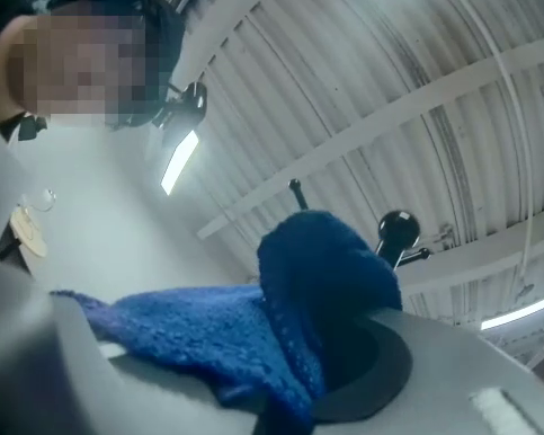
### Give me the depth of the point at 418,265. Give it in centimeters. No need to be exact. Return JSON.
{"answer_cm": 140}

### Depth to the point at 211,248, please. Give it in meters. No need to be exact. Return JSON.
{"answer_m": 3.24}

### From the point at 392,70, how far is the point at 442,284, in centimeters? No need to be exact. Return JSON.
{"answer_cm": 204}

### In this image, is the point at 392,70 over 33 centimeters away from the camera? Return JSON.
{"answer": true}

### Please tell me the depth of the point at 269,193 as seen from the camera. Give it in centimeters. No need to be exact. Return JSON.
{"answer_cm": 174}

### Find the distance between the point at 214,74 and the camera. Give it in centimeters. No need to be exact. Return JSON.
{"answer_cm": 160}

